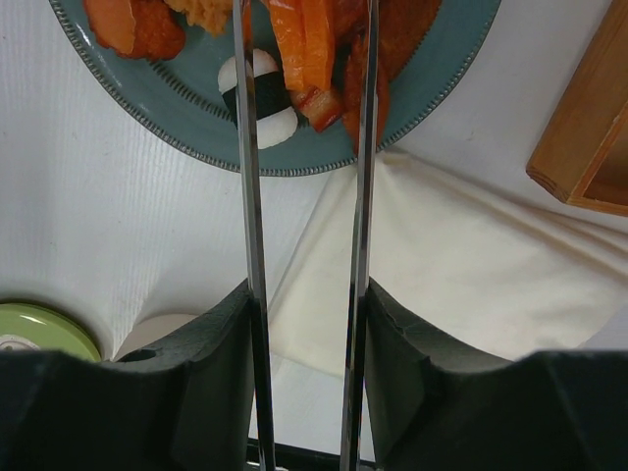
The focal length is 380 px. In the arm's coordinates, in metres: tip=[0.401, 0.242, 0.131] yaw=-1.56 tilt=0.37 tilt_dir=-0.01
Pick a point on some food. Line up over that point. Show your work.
Food: pixel (278, 122)
Spot straight below the gripper: (308, 174)
Gap right in the image ≈ -0.016 m
Gap up in the image ≈ 0.043 m
Image right, in the arm's axes = (cos(yaw), sin(yaw)) = (cos(-1.56), sin(-1.56)) = (0.011, -1.000)
Image up, in the arm's axes = (-sin(yaw), cos(yaw)) = (1.000, 0.011)
Move = gap right × image right + gap up × image up = -0.016 × (0.011, -1.000) + 0.043 × (1.000, 0.011) = (0.043, 0.016) m
New position = tip + move = (0.401, 0.242) + (0.043, 0.016) = (0.444, 0.258) m
Length of the move = √(0.043² + 0.016²) = 0.046 m
Already lined up (within 0.02 m)? 0.046 ≥ 0.02, so no
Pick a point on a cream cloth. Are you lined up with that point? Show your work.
Cream cloth: pixel (517, 280)
Spot straight below the gripper: (308, 174)
Gap right in the image ≈ 0.147 m
Gap up in the image ≈ -0.071 m
Image right, in the arm's axes = (cos(yaw), sin(yaw)) = (cos(-1.56), sin(-1.56)) = (0.011, -1.000)
Image up, in the arm's axes = (-sin(yaw), cos(yaw)) = (1.000, 0.011)
Move = gap right × image right + gap up × image up = 0.147 × (0.011, -1.000) + (-0.071) × (1.000, 0.011) = (-0.069, -0.148) m
New position = tip + move = (0.401, 0.242) + (-0.069, -0.148) = (0.332, 0.094) m
Length of the move = √((-0.069)² + (-0.148)²) = 0.163 m
Lined up (within 0.02 m)? 0.163 ≥ 0.02, so no
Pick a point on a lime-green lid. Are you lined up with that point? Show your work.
Lime-green lid: pixel (35, 328)
Spot straight below the gripper: (308, 174)
Gap right in the image ≈ -0.220 m
Gap up in the image ≈ -0.127 m
Image right, in the arm's axes = (cos(yaw), sin(yaw)) = (cos(-1.56), sin(-1.56)) = (0.011, -1.000)
Image up, in the arm's axes = (-sin(yaw), cos(yaw)) = (1.000, 0.011)
Move = gap right × image right + gap up × image up = -0.220 × (0.011, -1.000) + (-0.127) × (1.000, 0.011) = (-0.129, 0.219) m
New position = tip + move = (0.401, 0.242) + (-0.129, 0.219) = (0.272, 0.461) m
Length of the move = √((-0.129)² + 0.219²) = 0.254 m
Lined up (within 0.02 m)? 0.254 ≥ 0.02, so no
